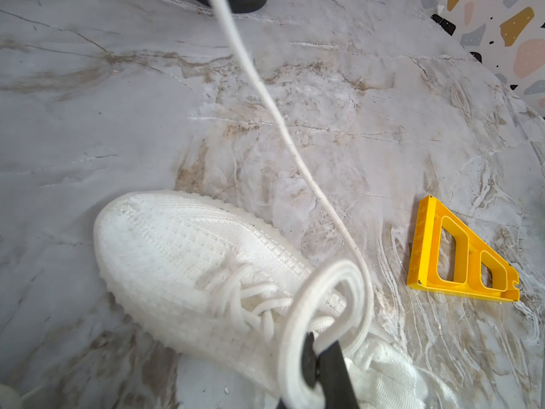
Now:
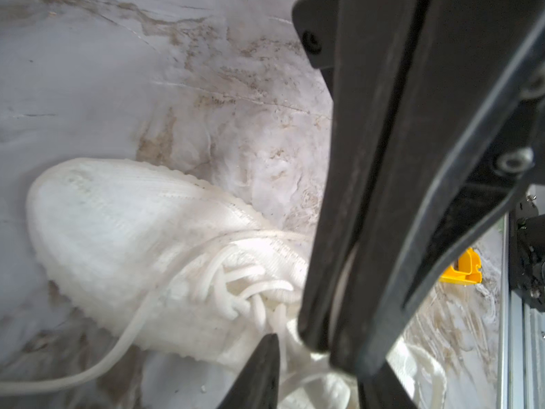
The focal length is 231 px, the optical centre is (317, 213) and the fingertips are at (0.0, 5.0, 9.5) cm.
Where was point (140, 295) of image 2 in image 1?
[172, 307]
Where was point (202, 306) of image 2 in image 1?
[221, 319]
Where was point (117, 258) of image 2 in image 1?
[156, 276]
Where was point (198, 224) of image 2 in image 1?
[221, 245]
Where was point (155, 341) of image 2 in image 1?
[185, 346]
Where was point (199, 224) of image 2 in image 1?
[222, 244]
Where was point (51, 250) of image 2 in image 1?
[109, 269]
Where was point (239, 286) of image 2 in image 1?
[255, 302]
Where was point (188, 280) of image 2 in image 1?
[211, 295]
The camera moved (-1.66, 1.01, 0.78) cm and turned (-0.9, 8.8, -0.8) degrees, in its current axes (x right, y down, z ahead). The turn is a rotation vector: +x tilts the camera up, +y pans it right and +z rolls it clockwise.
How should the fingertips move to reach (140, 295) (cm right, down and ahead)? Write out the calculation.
Match in image 1: (172, 307)
Lens distortion: small
Corrected for the turn = (172, 307) rotated by (0.9, -8.8, 0.8) degrees = (117, 311)
Disparity in x = 117 − 140 = -23 px
Pixels from centre = 117 − 317 = -200 px
Depth = (focal length × move right − pixels from centre × move ahead) / disparity = (231 × (-1.66) − (-200) × 0.78) / (-23) = (-383.46 − (-156)) / (-23) = -227.46 / (-23) = 9.9 cm
Right of the camera ≈ -7.6 cm
Down from the camera ≈ 3.2 cm
Offset = (right, down, depth) − fingertips = (-7.6, 3.2, 9.9) − (0.0, 5.0, 9.5) = (-7.6, -1.8, 0.4) cm
Between the fingers? no
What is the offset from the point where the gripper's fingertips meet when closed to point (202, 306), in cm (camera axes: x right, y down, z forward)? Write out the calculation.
Match in image 1: (221, 319)
Lens distortion: small
Corrected for the turn = (221, 319) rotated by (0.9, -8.8, 0.8) degrees = (175, 321)
Disparity in x = 175 − 202 = -27 px
Pixels from centre = 175 − 317 = -142 px
Depth = (focal length × move right − pixels from centre × move ahead) / disparity = (231 × (-1.66) − (-142) × 0.78) / (-27) = (-383.46 − (-110.76)) / (-27) = -272.7 / (-27) = 10.1 cm
Right of the camera ≈ -5.0 cm
Down from the camera ≈ 3.8 cm
Offset = (right, down, depth) − fingertips = (-5.0, 3.8, 10.1) − (0.0, 5.0, 9.5) = (-5.0, -1.2, 0.6) cm
Between the fingers? no
